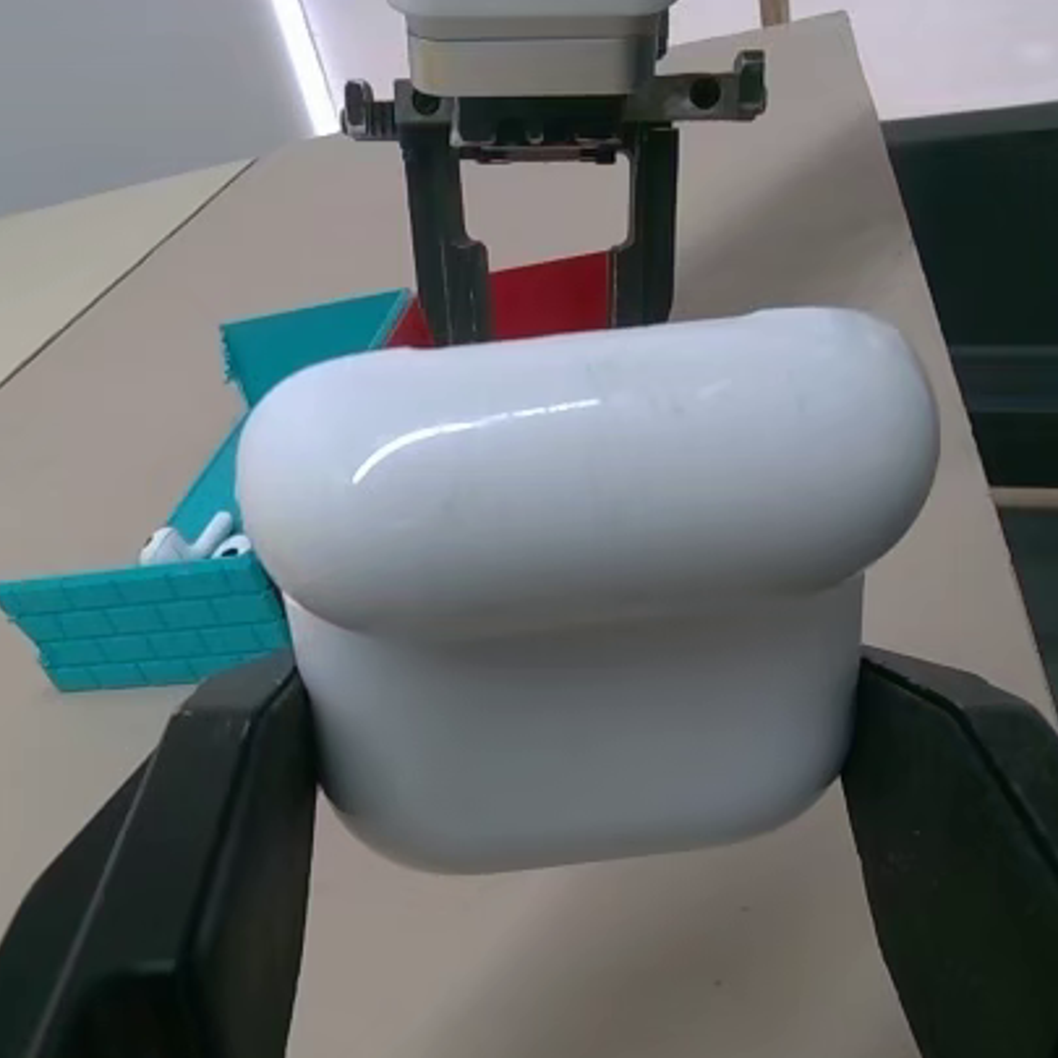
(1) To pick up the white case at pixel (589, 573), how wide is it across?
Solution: 0.045 m
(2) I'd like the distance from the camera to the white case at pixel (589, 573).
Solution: 0.072 m
